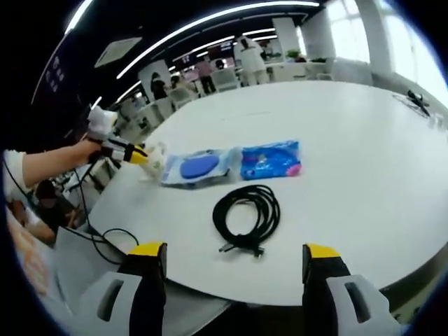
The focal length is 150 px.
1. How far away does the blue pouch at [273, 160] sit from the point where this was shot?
It's about 30 cm away.
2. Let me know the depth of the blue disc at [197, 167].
Depth: 36 cm.
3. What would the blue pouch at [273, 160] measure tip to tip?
12 cm.
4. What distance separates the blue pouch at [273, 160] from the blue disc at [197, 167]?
My estimate is 18 cm.
